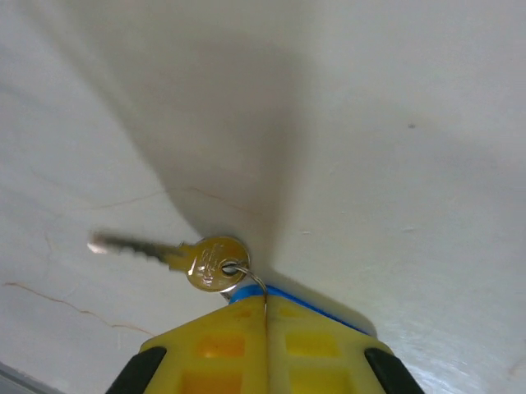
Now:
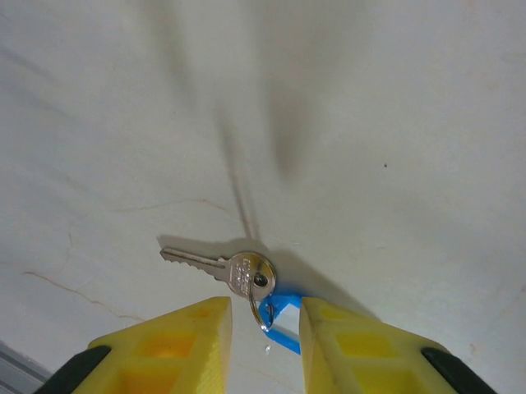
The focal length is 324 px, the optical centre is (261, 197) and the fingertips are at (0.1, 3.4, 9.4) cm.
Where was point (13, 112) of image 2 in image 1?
out of view
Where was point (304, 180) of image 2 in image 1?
[310, 156]
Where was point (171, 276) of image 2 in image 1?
[164, 278]
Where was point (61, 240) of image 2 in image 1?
[39, 246]
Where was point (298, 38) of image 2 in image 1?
out of view
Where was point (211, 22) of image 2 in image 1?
out of view
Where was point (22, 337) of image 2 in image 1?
[15, 353]
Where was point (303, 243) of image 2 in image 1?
[313, 231]
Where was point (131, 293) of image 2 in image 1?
[123, 300]
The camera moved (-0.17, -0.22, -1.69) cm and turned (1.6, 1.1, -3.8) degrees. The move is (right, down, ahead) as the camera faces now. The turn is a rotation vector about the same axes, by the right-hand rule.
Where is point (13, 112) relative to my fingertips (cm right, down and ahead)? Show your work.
In image 1: out of view, so can't triangulate
Depth ~ 10.9 cm
Right of the camera ~ -8.5 cm
Down from the camera ~ -2.9 cm
From the fingertips = (right, down, depth) - fingertips = (-8.5, -2.9, 10.9) - (0.1, 3.4, 9.4) = (-8.6, -6.3, 1.5) cm
If I closed now, would that point be between the fingertips? no
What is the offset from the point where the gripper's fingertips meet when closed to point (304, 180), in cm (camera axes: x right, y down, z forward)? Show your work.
In image 1: (310, 156)
Lens distortion: small
Without the rotation = (310, 156) rotated by (-1.6, -1.1, 3.8) degrees = (306, 168)
Shift in y = 168 - 180 = -12 px
Pixels from centre = 168 - 197 = -29 px
Depth = (focal length * move down - pixels from centre * move ahead) / shift = (324 * (-0.22) - (-29) * (-1.69)) / (-12) = (-71.28 - 49.01) / (-12) = -120.29 / (-12) = 10.0 cm
Right of the camera = (x - centre x) * depth / focal length = (304 - 261) * 10.0 / 324 = 1.3 cm
Down from the camera = (y - centre y) * depth / focal length = (180 - 197) * 10.0 / 324 = -0.5 cm
From the fingertips = (right, down, depth) - fingertips = (1.3, -0.5, 10.0) - (0.1, 3.4, 9.4) = (1.2, -3.9, 0.6) cm
If I closed now, would that point be between the fingertips? no
